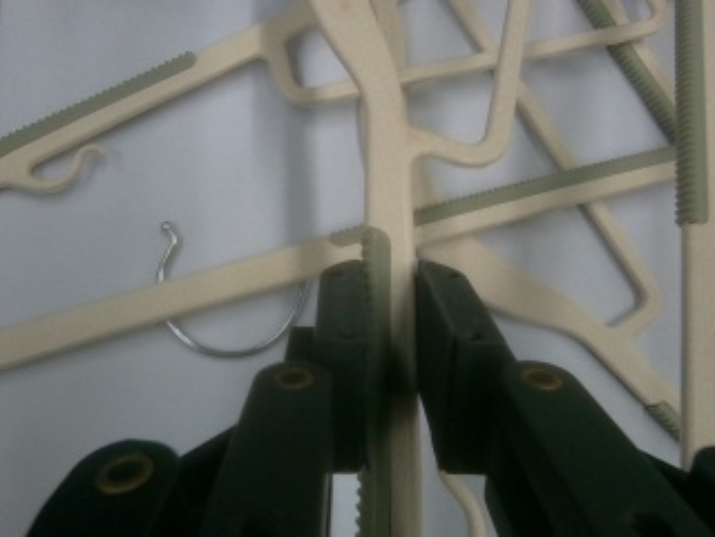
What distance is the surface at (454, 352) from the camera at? Its depth is about 7.0 centimetres.
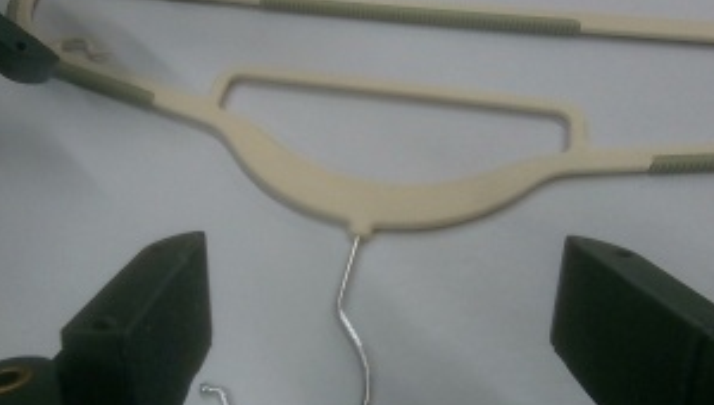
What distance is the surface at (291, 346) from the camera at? Its depth is about 16.6 centimetres.
